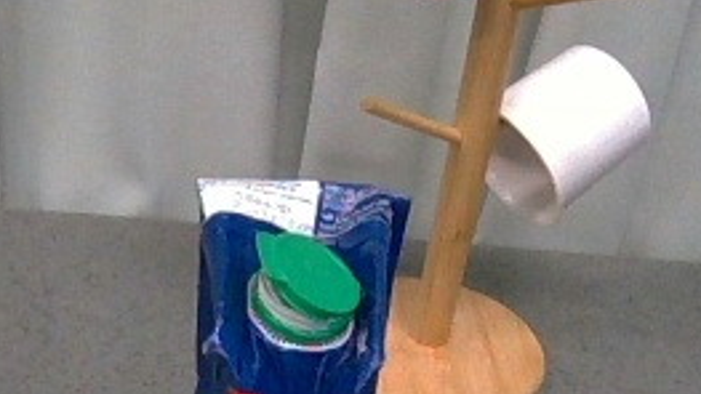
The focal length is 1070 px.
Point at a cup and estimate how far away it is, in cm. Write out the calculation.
Location: (577, 115)
Edge pixels: (518, 83), (600, 177)
Span in pixels = sqrt((600 - 518)**2 + (177 - 83)**2) = 125 px
True span ~ 6.2 cm
Depth = focal length * true span / span in pixels = 1070 * 6.2 / 125 = 53.1 cm
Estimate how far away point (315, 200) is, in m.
0.33
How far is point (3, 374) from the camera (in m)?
0.57
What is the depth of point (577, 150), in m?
0.52
